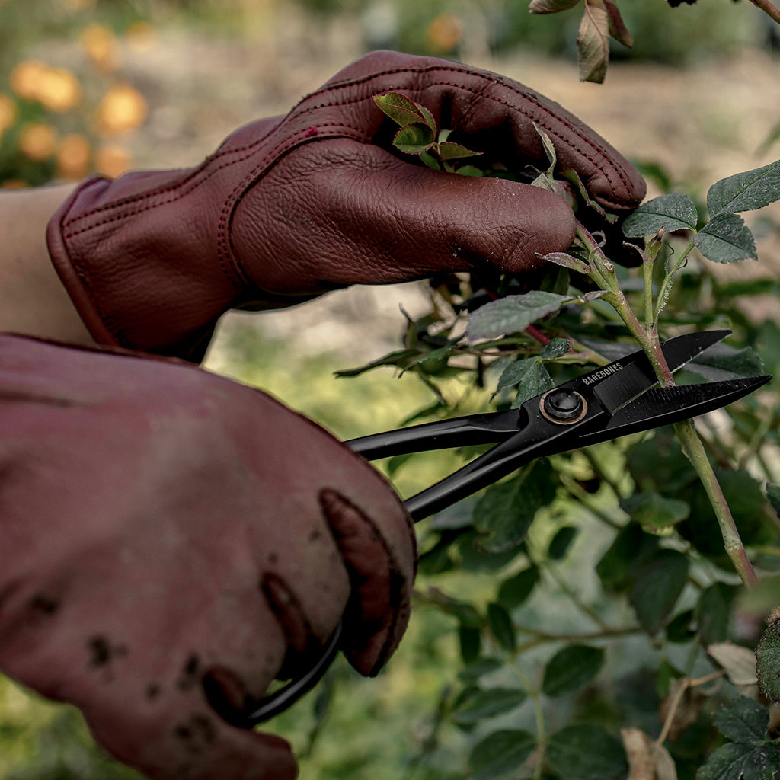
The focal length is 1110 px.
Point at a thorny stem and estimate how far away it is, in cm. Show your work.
Position in the image: (668, 382)
Edges: (580, 225), (755, 584)
Apparent size = √((755 − 580)² + (584 − 225)²) = 399 px
Physical size ≈ 11.5 cm
Depth = focal length × physical size / apparent size = 1110 × 11.5 / 399 = 32.0 cm
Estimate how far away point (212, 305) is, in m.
0.44
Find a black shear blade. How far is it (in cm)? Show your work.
Position in the image: (673, 407)
Edges: (580, 436), (770, 377)
Apparent size = √((770 − 580)² + (436 − 377)²) = 199 px
Physical size ≈ 6.2 cm
Depth = focal length × physical size / apparent size = 1110 × 6.2 / 199 = 34.6 cm
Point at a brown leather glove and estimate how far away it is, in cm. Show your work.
Position in the image: (324, 206)
Edges: (62, 271), (596, 135)
Apparent size = √((596 − 62)² + (271 − 135)²) = 551 px
Physical size ≈ 19.1 cm
Depth = focal length × physical size / apparent size = 1110 × 19.1 / 551 = 38.5 cm
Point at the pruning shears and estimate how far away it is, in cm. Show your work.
Position in the image: (532, 439)
Edges: (217, 704), (724, 330)
Apparent size = √((724 − 217)² + (704 − 330)²) = 630 px
Physical size ≈ 19.8 cm
Depth = focal length × physical size / apparent size = 1110 × 19.8 / 630 = 34.9 cm
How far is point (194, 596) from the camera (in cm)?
28.0
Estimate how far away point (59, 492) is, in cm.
27.5
